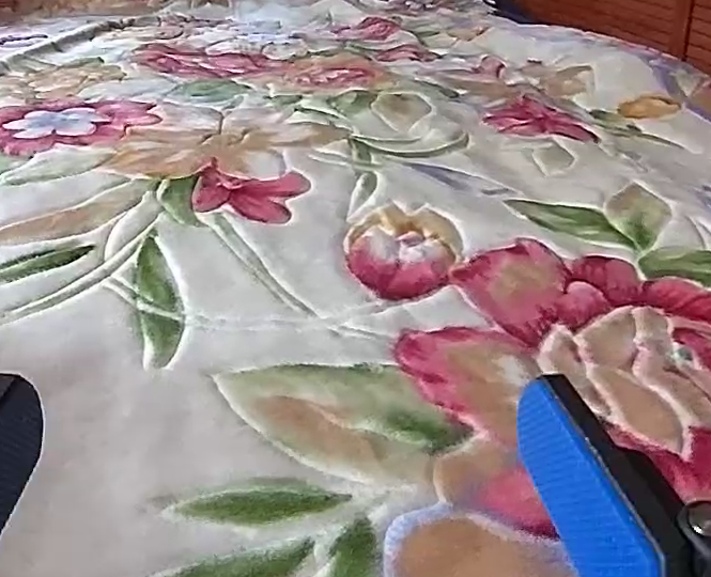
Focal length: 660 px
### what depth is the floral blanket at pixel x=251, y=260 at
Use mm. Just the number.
400

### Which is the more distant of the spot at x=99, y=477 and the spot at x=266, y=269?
spot at x=266, y=269

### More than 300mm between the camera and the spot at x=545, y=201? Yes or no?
yes

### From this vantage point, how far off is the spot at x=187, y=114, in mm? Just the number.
632

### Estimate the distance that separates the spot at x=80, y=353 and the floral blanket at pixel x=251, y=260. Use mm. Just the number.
130

